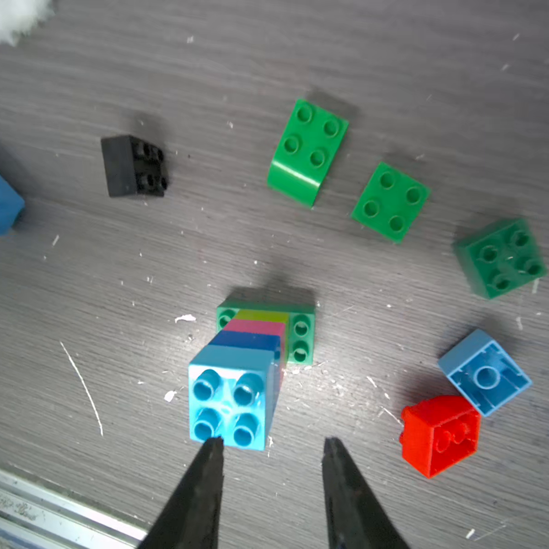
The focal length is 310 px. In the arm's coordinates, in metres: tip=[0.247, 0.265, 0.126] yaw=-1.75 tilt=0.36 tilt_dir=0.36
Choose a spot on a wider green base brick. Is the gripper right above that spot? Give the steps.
Wider green base brick: at (303, 334)
Spot straight below the gripper: (311, 338)
Gap right in the image: about -0.006 m
Gap up in the image: about 0.003 m
Image right, in the arm's axes = (cos(yaw), sin(yaw)) = (cos(-1.75), sin(-1.75)) = (-0.178, -0.984)
Image up, in the arm's axes = (-sin(yaw), cos(yaw)) = (0.984, -0.178)
Move = gap right * image right + gap up * image up = -0.006 * (-0.178, -0.984) + 0.003 * (0.984, -0.178) = (0.004, 0.005) m
New position = tip + move = (0.247, 0.265) + (0.004, 0.005) = (0.251, 0.270) m
Distance to move = sqrt(0.004^2 + 0.005^2) = 0.006 m
Lined up (within 0.02 m)? 0.006 < 0.02, so yes
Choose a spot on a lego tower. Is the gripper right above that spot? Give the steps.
Lego tower: at (231, 398)
Spot straight below the gripper: (311, 338)
Gap right in the image: about -0.023 m
Gap up in the image: about 0.004 m
Image right, in the arm's axes = (cos(yaw), sin(yaw)) = (cos(-1.75), sin(-1.75)) = (-0.178, -0.984)
Image up, in the arm's axes = (-sin(yaw), cos(yaw)) = (0.984, -0.178)
Move = gap right * image right + gap up * image up = -0.023 * (-0.178, -0.984) + 0.004 * (0.984, -0.178) = (0.008, 0.022) m
New position = tip + move = (0.247, 0.265) + (0.008, 0.022) = (0.255, 0.287) m
Distance to move = sqrt(0.008^2 + 0.022^2) = 0.023 m
Lined up (within 0.02 m)? 0.023 >= 0.02, so no
